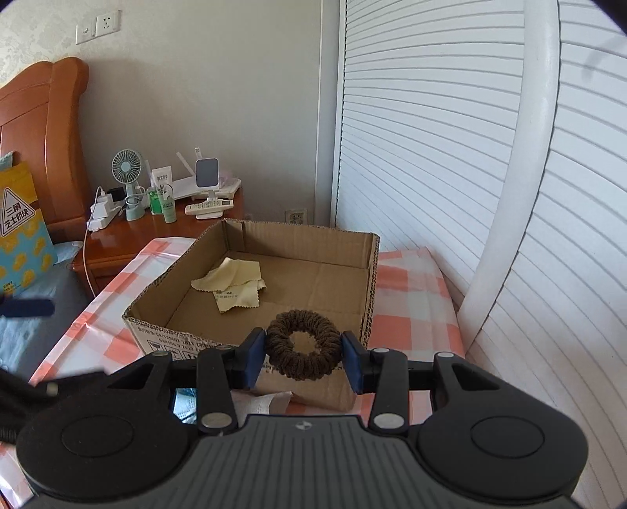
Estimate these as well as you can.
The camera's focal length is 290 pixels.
[request] Measured from the camera, is the point at (225, 497) farther than the point at (444, 233)? Yes or no?
[reply] no
[request] Is the point at (527, 387) more in the foreground than the point at (209, 401)? Yes or no?
[reply] no
[request] Which one is more distant from the lens: the point at (141, 453) or the point at (428, 319)?
[reply] point at (428, 319)
